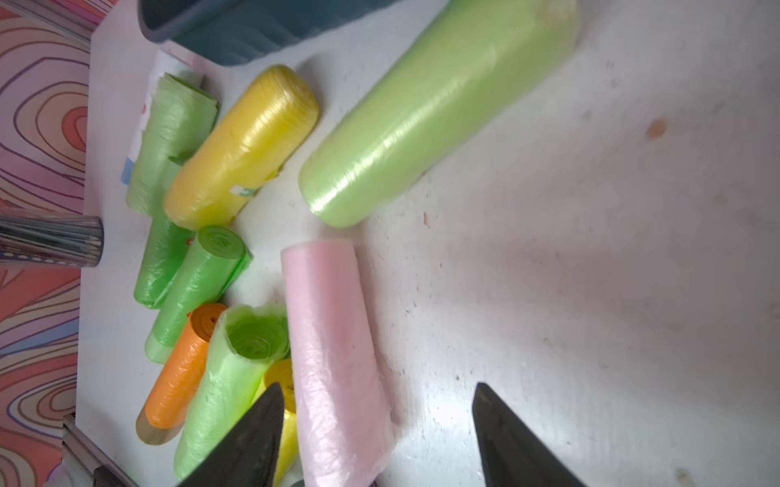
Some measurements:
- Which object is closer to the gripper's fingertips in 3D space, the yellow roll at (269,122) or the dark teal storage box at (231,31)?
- The yellow roll.
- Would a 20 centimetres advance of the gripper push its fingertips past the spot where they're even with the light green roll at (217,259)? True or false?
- True.
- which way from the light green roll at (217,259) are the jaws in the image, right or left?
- Right.
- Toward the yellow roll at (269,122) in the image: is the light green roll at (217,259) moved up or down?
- Up.
